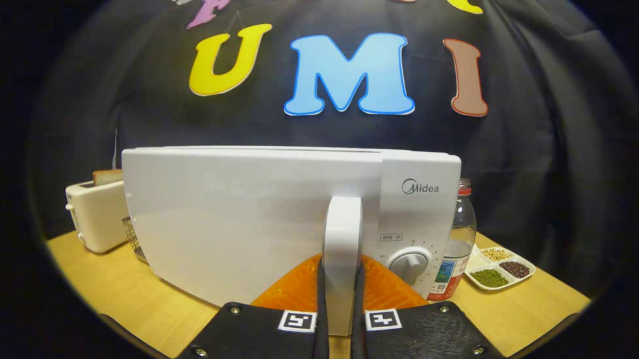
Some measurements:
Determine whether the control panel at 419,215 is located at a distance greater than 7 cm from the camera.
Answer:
yes
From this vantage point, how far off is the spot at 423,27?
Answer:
44 cm
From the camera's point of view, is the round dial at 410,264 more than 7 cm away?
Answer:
yes
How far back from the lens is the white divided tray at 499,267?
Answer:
25 cm
